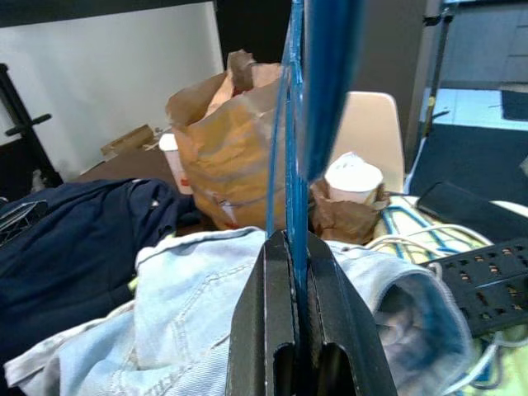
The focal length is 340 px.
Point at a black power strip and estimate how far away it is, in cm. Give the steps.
Position in the image: (487, 278)
Endpoints: (480, 248), (500, 329)
Apparent span = √((500 - 480)² + (329 - 248)²) = 83 px
Physical span ≈ 9.4 cm
Depth = focal length × physical span / apparent span = 340 × 9.4 / 83 = 38.5 cm
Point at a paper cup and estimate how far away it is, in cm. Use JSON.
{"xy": [352, 179], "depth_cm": 48.9}
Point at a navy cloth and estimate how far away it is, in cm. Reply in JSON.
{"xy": [67, 270], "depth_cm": 41.2}
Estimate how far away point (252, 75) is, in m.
0.546
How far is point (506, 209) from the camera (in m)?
0.541
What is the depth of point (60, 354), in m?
0.264
